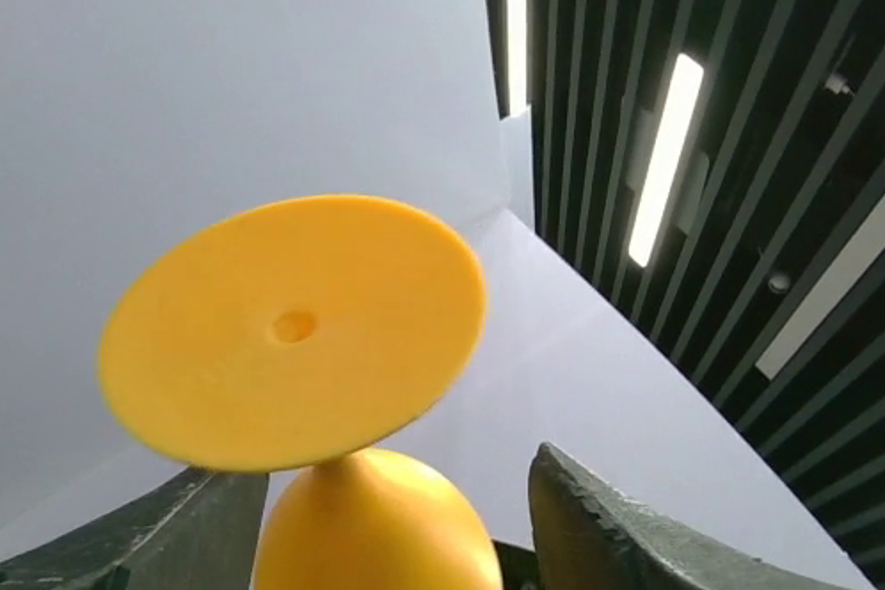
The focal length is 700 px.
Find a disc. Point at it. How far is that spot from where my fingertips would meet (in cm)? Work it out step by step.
Where the fingertips would meet: at (392, 459), depth: about 14.9 cm
Disc: at (310, 322), depth: about 12.2 cm
Forward = object depth - fingertip depth = 12.2 - 14.9 = -2.7 cm
Right of the fingertips: about -1.4 cm
Down from the fingertips: about -2.7 cm
Straight-line distance = sqrt(forward^2 + right^2 + down^2) = sqrt((-2.7)^2 + (-1.4)^2 + (-2.7)^2) = 4.1 cm
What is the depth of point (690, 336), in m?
3.260
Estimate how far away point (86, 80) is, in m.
0.612
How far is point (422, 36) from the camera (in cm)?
78.3
